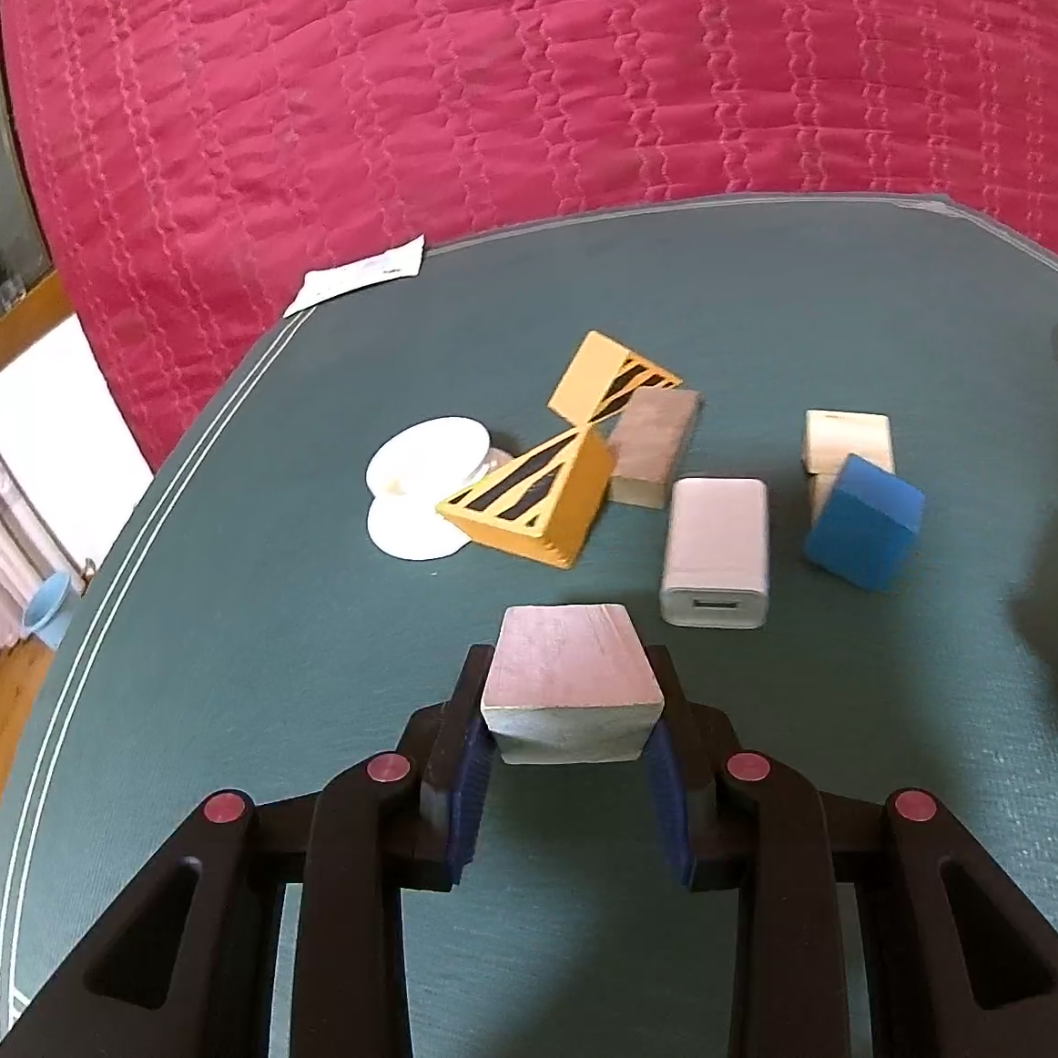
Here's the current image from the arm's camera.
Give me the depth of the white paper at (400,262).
Its depth is about 0.507 meters.
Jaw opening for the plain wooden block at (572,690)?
The plain wooden block at (572,690): about 0.030 meters.
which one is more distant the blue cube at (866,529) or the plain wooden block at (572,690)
It's the blue cube.
